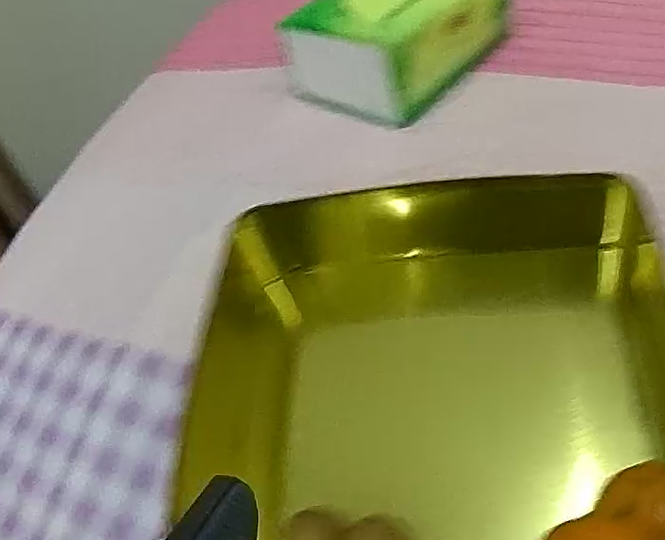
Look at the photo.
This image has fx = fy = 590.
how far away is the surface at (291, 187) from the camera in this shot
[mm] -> Roughly 338 mm.
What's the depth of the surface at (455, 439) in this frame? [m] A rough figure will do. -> About 0.22 m.
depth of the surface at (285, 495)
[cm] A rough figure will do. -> 22 cm.
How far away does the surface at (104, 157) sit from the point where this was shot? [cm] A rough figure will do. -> It's roughly 43 cm from the lens.
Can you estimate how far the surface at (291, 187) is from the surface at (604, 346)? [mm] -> I get 196 mm.
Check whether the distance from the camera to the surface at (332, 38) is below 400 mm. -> yes
